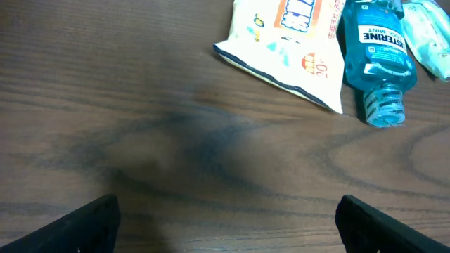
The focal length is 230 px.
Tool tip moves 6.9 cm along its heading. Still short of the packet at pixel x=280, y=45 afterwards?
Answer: yep
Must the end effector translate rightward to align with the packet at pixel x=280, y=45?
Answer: yep
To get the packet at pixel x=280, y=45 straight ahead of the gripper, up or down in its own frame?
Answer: up
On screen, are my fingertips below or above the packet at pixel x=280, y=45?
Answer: below
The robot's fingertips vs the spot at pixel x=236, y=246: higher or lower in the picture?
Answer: higher
